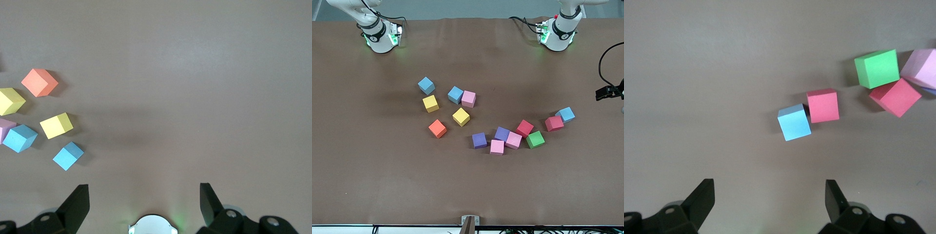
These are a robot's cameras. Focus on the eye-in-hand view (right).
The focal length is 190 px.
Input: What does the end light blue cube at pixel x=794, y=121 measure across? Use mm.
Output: 61 mm.
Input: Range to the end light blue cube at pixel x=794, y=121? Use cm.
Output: 41.6 cm.
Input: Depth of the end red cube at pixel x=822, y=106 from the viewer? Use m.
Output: 0.406 m.
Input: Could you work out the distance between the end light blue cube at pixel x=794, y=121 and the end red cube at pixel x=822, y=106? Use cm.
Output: 7.0 cm.
